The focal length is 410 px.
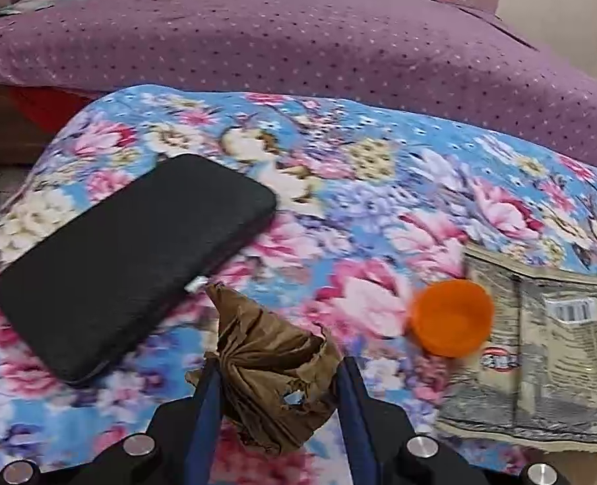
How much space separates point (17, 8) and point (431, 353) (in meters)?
1.619

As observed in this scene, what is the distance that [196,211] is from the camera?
21.4 centimetres

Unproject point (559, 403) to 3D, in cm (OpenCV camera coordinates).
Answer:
(12.0, 7.1, 14.8)

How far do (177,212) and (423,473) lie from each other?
0.592ft

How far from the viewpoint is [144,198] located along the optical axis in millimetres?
215

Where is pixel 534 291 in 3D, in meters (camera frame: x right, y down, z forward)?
(0.129, 0.025, 0.195)

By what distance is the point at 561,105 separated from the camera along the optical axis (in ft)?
2.576

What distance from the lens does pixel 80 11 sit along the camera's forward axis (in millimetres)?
913

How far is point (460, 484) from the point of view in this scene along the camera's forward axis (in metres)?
0.060

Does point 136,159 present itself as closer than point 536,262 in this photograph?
No

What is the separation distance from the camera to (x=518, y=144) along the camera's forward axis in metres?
0.333

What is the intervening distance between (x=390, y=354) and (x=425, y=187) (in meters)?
0.141

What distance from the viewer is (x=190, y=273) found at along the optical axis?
18.5cm

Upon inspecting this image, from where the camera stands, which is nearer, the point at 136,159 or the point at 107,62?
the point at 136,159

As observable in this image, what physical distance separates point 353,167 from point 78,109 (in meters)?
0.905

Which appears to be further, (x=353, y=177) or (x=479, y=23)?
(x=479, y=23)

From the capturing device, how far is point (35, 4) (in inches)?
41.19

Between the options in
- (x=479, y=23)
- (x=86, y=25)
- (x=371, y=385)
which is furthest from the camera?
(x=479, y=23)

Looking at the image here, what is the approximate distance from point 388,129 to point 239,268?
0.191 metres

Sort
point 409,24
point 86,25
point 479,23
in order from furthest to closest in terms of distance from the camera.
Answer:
point 479,23 > point 409,24 > point 86,25

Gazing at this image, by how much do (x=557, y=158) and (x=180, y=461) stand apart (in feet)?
1.296

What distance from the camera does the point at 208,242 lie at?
0.199m

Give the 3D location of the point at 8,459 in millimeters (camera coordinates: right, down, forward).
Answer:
(-112, 82, 111)
